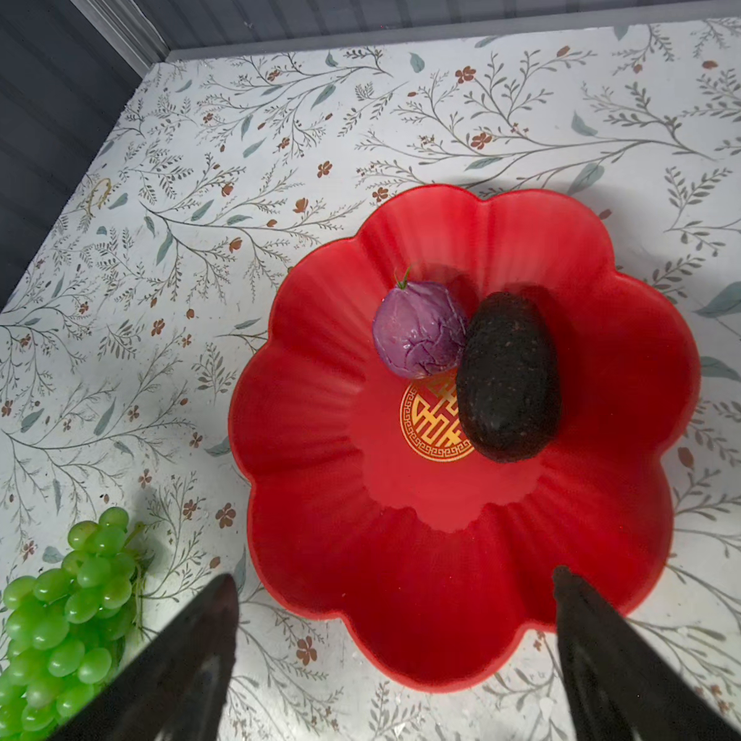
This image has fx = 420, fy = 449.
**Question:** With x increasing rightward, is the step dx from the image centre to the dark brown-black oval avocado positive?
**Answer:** yes

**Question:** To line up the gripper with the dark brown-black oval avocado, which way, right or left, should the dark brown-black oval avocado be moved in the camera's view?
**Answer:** left

